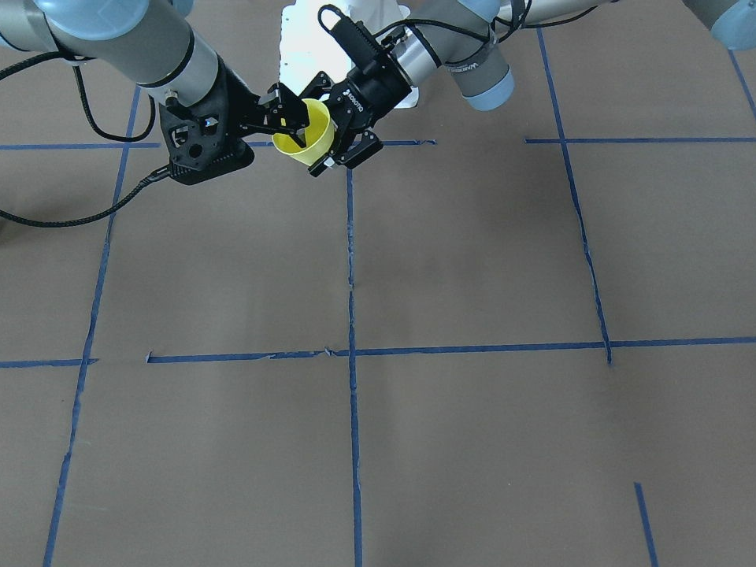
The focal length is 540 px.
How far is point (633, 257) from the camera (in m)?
0.924
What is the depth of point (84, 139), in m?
0.972
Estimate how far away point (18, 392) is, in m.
0.786
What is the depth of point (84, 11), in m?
0.407
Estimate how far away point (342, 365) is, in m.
0.826
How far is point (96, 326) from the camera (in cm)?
83.4
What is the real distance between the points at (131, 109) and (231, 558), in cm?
79.2
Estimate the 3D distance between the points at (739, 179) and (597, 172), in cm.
26.6
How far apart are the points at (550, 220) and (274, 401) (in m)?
0.557
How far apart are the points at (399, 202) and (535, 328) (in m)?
0.317
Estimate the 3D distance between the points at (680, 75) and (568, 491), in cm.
87.1
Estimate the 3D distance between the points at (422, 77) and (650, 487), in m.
0.652
